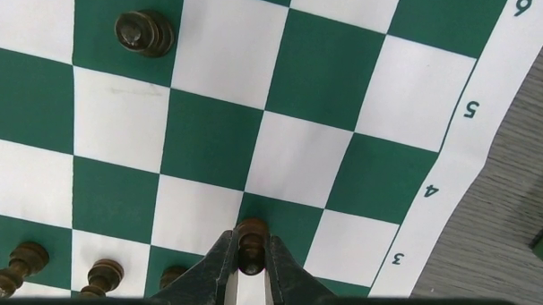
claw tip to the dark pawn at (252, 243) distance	0.8 cm
